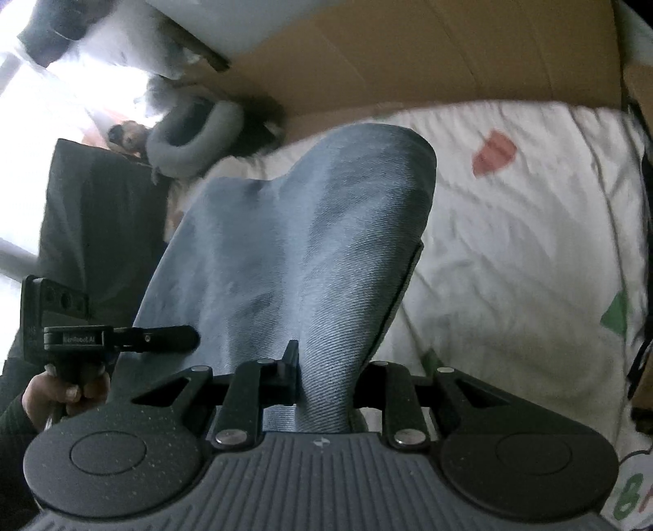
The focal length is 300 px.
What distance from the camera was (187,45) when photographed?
1.719 feet

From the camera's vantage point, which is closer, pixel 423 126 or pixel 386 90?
pixel 423 126

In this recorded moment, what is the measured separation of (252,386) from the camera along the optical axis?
0.256ft

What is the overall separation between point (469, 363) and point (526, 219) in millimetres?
164

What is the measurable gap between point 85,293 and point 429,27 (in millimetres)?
1006

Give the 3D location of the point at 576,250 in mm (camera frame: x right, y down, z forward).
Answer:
(245, -27, 222)

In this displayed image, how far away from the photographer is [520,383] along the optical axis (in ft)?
0.74

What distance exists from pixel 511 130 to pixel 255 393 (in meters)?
0.41

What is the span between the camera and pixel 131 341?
0.602 ft

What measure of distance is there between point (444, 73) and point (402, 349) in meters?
0.41

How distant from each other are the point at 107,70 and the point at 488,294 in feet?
3.29

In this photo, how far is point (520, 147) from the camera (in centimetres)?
29.0

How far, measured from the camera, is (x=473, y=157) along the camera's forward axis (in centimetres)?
33.3

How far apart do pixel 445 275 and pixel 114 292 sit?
0.85m

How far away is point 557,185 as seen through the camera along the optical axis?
0.818 ft

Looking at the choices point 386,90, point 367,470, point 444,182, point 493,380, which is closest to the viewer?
point 367,470

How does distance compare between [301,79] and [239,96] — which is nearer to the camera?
[301,79]

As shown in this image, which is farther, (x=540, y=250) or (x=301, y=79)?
(x=301, y=79)

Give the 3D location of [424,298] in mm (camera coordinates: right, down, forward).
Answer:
(105, 22, 318)

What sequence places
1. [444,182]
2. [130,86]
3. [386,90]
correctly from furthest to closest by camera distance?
[130,86] → [386,90] → [444,182]

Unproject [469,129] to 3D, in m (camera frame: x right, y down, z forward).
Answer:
(0.195, -0.204, 0.348)

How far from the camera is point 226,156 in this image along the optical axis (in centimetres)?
68.9

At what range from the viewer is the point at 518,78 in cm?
29.0
